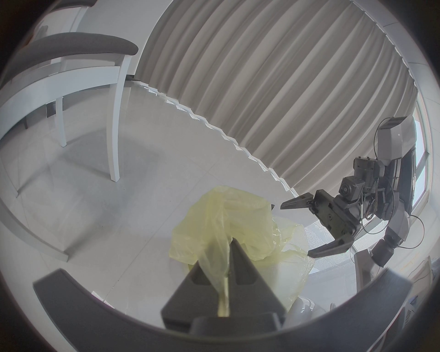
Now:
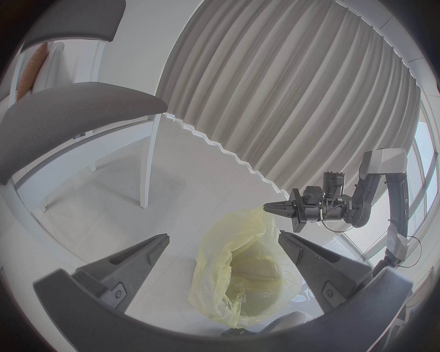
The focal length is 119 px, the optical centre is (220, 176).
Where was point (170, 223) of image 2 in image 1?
[144, 198]
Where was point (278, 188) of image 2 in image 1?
[266, 166]
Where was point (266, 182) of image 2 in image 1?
[253, 160]
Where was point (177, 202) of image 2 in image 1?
[154, 175]
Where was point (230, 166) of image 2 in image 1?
[215, 141]
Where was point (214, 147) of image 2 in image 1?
[199, 122]
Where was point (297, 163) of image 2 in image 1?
[285, 141]
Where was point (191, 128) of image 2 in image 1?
[174, 102]
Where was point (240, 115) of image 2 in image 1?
[227, 88]
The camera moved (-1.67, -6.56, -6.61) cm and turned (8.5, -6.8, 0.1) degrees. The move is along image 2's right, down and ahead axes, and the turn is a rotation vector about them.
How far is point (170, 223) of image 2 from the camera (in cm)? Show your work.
In image 1: (144, 198)
Lens distortion: too large to triangulate
Depth by eye ≈ 49.1 cm
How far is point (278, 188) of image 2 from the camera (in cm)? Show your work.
In image 1: (266, 166)
Lens distortion: too large to triangulate
Depth by eye ≈ 133.1 cm
